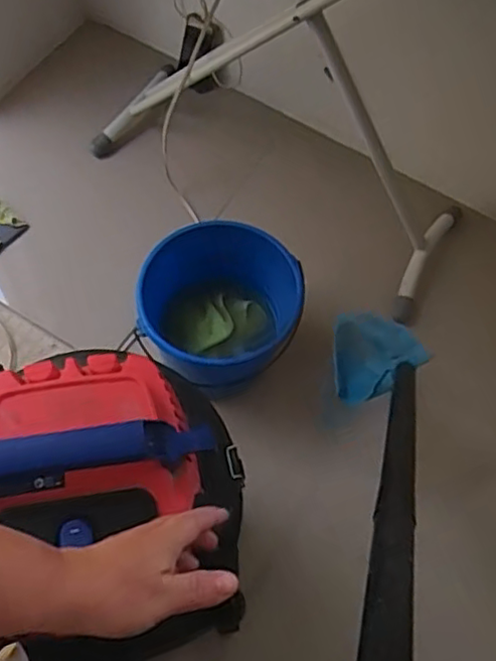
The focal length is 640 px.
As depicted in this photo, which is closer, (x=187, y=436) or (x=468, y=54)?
(x=187, y=436)

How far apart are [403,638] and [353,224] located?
3.587 feet

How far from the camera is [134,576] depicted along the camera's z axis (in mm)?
372

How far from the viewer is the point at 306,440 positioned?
1.314m

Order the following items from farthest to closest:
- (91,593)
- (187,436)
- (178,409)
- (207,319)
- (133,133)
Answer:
(133,133), (207,319), (178,409), (187,436), (91,593)

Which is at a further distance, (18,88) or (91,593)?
(18,88)

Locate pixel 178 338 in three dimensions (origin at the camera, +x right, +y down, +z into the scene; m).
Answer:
(-0.125, 0.013, 1.129)

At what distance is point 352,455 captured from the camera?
51.26 inches

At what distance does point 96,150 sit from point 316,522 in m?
0.924

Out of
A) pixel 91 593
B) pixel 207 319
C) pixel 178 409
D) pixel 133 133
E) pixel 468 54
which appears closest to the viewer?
pixel 91 593

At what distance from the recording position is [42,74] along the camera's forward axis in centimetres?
146.1

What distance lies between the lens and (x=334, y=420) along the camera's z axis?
3.560 ft

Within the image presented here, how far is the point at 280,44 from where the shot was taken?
1252 millimetres

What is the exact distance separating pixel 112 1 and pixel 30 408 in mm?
1128

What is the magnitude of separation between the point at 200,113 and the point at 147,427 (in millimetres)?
998

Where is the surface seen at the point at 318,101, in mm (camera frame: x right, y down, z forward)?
(149, -492, 1361)

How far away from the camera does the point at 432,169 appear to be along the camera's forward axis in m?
1.262

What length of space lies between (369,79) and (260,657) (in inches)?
50.18

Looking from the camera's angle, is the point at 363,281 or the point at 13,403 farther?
the point at 363,281

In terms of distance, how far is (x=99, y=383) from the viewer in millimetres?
631

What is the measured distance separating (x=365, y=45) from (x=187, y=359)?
570mm

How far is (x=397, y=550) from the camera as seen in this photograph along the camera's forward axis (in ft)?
1.506

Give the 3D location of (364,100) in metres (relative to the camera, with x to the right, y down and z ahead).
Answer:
(0.209, -0.415, 1.146)
